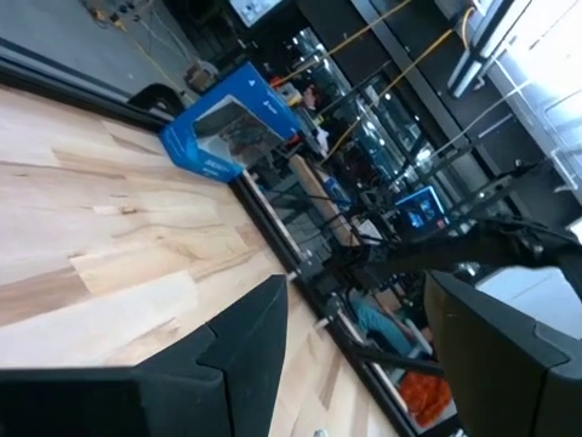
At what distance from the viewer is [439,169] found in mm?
4010

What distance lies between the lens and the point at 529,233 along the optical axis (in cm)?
53.8

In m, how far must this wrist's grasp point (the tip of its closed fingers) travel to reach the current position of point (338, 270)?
0.666

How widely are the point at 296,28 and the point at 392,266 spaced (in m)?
3.800

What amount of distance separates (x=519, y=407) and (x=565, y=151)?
493.3 centimetres

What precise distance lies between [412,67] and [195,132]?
3907mm

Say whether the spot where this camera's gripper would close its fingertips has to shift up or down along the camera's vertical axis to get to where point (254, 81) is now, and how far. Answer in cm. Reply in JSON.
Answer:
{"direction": "up", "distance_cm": 22.2}

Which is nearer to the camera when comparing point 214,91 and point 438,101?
point 214,91

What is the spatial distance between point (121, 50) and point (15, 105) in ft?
10.630

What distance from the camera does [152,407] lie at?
0.038m

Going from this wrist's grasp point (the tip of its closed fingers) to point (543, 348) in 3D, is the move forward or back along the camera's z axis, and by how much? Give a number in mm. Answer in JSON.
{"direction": "back", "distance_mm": 48}

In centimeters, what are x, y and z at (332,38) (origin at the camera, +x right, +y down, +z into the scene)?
(43.2, -183.7, 399.0)

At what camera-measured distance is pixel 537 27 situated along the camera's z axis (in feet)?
11.357

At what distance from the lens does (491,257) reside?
58.1cm

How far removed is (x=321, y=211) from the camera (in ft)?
6.612

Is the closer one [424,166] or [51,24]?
[51,24]

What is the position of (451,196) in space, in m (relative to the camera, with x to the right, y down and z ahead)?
(1.700, -0.237, 4.032)

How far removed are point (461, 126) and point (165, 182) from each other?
4.112m

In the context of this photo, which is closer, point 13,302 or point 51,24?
point 13,302

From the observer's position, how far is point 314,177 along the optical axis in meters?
2.015

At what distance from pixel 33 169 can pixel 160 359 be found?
35.9 cm

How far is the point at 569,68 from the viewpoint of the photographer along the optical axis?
3416 mm

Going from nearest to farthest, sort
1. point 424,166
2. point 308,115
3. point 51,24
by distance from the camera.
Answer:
point 51,24, point 308,115, point 424,166

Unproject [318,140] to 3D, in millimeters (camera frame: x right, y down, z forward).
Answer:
(252, -706, 3553)

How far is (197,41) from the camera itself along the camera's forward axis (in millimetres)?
4246

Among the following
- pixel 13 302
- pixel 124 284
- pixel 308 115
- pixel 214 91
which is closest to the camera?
pixel 13 302

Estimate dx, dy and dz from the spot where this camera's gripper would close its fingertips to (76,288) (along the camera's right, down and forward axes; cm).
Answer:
(-18.2, 3.3, 20.3)
